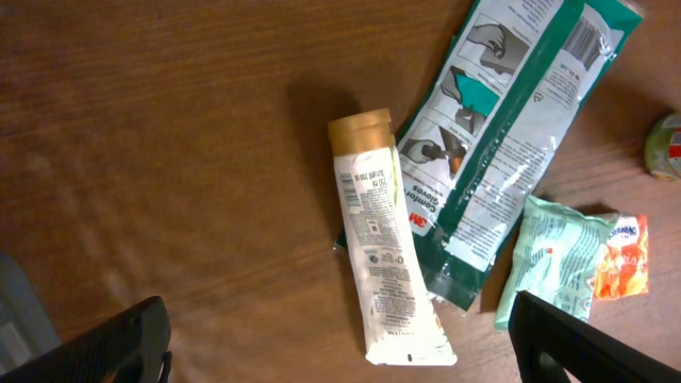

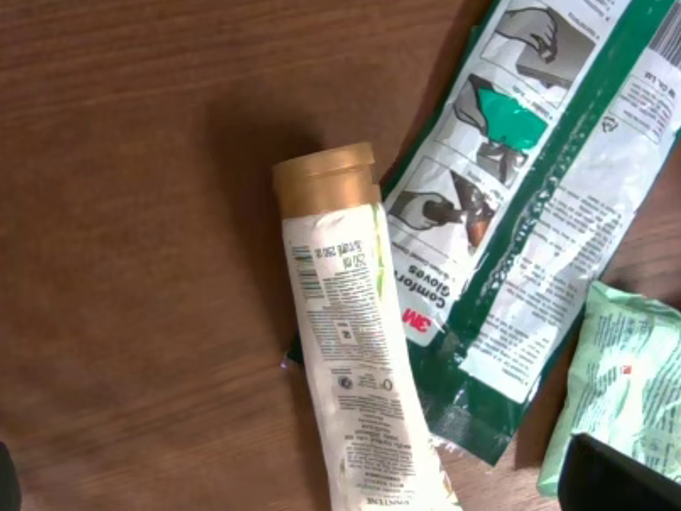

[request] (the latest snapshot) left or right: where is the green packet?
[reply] Right
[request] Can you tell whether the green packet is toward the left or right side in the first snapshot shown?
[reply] Right
